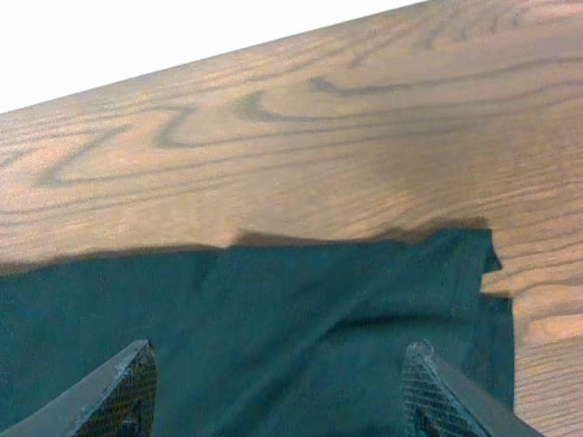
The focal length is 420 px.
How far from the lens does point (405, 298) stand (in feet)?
1.14

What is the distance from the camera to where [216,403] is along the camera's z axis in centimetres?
34.3

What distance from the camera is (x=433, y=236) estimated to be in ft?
1.19

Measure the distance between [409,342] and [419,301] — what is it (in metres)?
0.03

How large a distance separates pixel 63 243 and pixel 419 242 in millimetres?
341

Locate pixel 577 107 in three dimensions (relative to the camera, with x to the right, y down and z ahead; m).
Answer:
(0.255, -0.099, 0.381)

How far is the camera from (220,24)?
16.68 inches

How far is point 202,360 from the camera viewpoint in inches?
14.03

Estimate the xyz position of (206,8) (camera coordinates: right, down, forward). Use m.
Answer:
(-0.082, -0.203, 0.404)

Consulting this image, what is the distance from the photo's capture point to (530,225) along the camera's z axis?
0.35 m

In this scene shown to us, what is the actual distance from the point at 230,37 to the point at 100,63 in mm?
141

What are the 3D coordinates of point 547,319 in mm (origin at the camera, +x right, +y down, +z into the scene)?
(197, 78, 328)

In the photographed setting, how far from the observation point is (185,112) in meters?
0.44

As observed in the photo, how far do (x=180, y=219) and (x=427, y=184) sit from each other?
0.23 metres

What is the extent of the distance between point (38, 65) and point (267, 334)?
36.0 centimetres

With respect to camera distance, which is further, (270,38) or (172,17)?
(270,38)

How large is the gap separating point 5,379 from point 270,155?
0.32 meters

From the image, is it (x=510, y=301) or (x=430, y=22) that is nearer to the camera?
(x=510, y=301)

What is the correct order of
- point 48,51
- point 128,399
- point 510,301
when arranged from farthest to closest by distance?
point 48,51 > point 510,301 > point 128,399

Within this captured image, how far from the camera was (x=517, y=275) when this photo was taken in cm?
34.2

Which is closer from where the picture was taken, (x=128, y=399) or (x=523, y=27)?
(x=128, y=399)

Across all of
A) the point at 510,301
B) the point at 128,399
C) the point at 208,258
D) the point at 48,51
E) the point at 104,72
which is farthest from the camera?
the point at 104,72

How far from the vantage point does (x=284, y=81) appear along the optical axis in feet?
1.44
